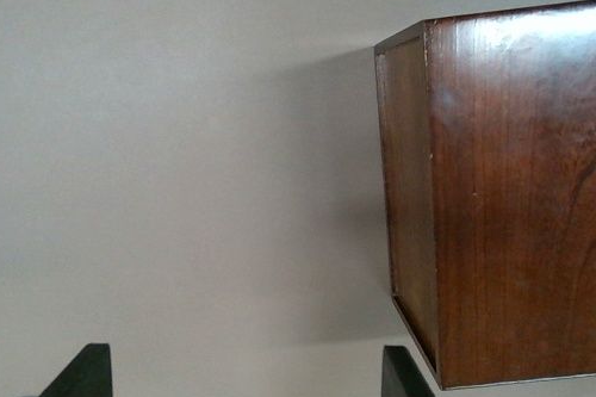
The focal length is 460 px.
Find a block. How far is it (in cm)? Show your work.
Location: (516, 112)
Edge pixels: (512, 10), (539, 377)
Size in pixels = √((539 − 512)² + (377 − 10)²) = 368 px
True size ≈ 33.8 cm
Distance from the camera = focal length × true size / size in pixels = 460 × 33.8 / 368 = 42.2 cm
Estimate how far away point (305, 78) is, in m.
0.592
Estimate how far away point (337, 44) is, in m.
0.583
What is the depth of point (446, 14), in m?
0.573
